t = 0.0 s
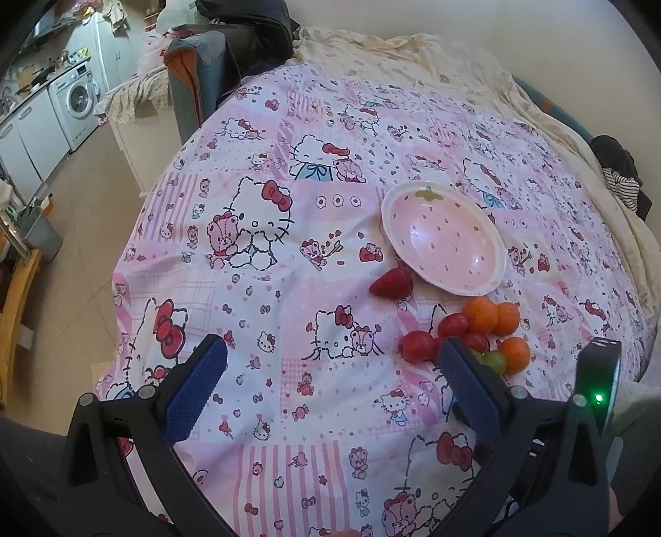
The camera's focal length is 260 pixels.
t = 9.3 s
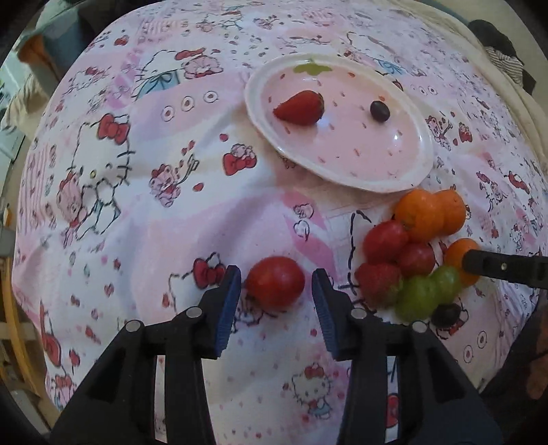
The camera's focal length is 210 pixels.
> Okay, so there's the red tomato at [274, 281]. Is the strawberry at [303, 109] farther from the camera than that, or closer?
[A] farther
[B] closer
A
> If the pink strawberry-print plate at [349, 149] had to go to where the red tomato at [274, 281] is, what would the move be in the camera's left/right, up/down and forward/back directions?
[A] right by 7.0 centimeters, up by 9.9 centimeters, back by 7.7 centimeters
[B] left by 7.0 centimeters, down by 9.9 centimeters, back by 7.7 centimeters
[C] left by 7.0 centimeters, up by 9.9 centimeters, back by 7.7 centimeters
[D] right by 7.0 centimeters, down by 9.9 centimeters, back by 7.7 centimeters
B
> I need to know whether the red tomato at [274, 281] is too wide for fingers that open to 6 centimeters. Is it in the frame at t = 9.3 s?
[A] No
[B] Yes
A
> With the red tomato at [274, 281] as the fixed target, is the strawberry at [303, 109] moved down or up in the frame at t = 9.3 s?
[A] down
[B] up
A
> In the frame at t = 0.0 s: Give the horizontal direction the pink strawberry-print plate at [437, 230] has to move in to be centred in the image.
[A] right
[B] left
B
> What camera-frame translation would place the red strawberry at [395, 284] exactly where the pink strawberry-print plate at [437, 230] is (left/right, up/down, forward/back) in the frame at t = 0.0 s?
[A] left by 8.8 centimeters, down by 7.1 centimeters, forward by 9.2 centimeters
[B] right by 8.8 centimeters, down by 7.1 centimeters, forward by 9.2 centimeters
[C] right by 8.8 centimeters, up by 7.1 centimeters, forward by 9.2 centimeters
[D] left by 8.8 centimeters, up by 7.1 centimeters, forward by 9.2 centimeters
C
